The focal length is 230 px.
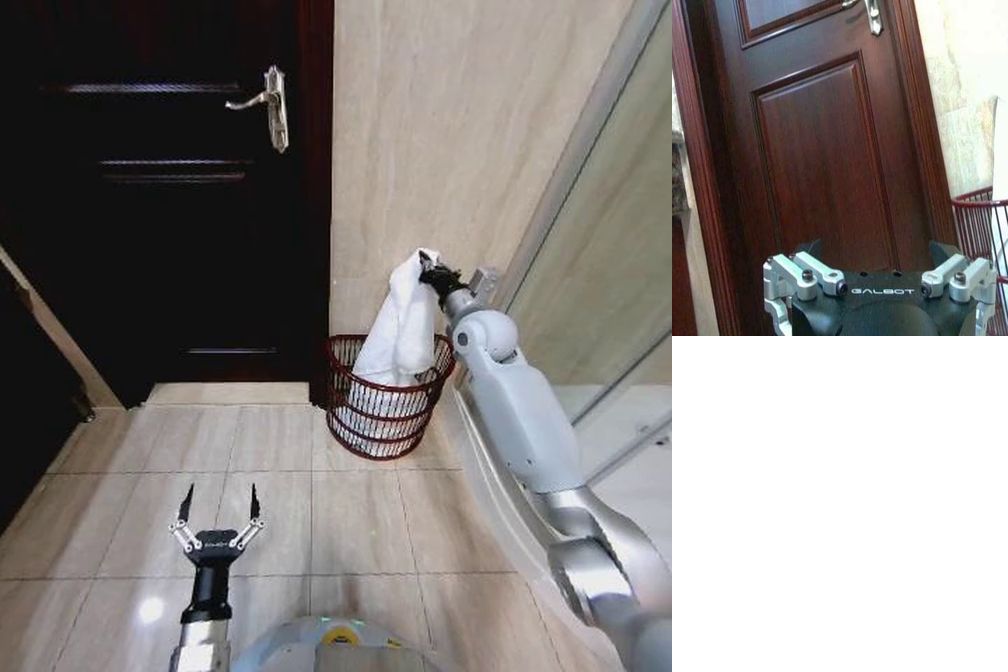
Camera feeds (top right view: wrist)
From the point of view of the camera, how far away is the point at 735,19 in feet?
3.046

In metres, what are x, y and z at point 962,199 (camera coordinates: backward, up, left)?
(-0.663, -0.073, -0.375)

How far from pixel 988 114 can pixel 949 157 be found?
156 millimetres

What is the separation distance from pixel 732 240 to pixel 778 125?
0.351 meters

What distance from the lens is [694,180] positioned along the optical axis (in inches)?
31.99

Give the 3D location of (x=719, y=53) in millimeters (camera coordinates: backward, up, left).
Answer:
(-935, 332, 460)

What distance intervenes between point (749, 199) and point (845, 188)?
0.369m

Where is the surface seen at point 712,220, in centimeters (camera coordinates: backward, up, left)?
(-80.0, -13.2, 41.8)

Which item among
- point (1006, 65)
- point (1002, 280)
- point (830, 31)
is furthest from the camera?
point (830, 31)

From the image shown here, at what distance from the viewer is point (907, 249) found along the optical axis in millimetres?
799

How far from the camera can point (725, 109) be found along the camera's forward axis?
36.38 inches

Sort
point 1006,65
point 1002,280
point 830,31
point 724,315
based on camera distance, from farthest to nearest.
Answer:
point 830,31 > point 724,315 > point 1006,65 > point 1002,280

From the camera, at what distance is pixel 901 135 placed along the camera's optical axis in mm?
807

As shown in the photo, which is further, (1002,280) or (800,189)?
(800,189)

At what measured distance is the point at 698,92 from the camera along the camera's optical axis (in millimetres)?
831

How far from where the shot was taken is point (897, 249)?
808 mm

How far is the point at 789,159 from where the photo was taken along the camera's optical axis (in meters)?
0.887

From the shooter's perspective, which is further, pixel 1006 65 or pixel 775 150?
pixel 775 150

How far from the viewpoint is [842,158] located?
853 mm

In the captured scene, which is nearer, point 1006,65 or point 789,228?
point 1006,65

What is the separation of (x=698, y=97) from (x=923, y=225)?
2.761ft

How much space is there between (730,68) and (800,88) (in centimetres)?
28.2

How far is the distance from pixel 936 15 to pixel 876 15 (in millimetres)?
217
